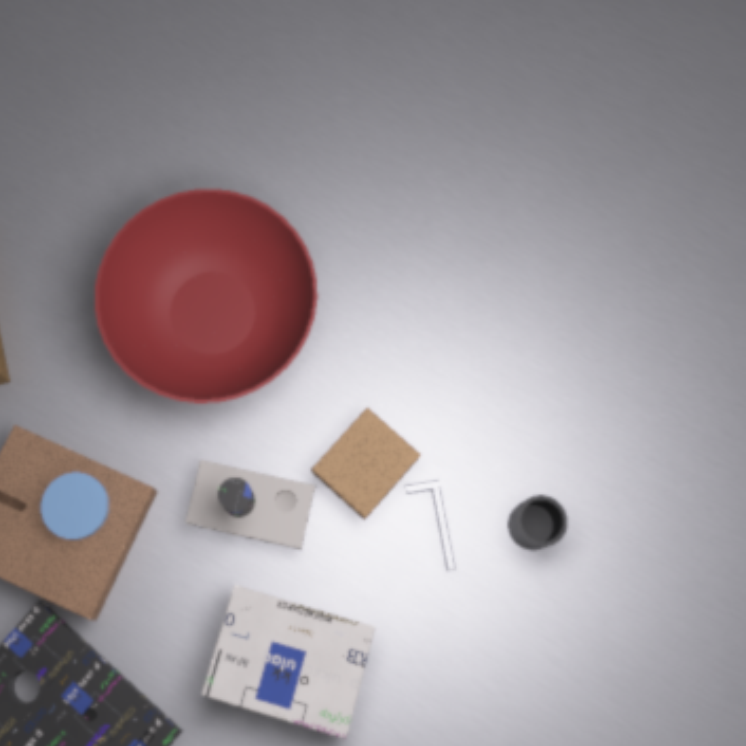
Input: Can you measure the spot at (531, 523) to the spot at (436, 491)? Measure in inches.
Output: 3 inches.
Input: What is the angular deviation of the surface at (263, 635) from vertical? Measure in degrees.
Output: 90 deg.
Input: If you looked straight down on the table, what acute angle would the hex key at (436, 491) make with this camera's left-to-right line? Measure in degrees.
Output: 80 deg.
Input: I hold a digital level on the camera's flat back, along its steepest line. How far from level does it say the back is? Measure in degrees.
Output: 12 deg.
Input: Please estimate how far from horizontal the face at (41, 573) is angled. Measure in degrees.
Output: 0 deg.
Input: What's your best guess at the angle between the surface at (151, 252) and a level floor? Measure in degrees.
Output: 53 deg.
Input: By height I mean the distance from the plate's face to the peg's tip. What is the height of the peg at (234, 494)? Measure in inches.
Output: 2 inches.
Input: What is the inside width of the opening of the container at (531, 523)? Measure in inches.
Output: 1 inch.
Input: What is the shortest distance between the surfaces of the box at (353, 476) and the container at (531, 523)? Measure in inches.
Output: 3 inches.
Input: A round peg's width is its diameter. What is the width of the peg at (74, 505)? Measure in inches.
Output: 2 inches.
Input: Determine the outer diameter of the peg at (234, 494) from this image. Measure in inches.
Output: 1 inch.
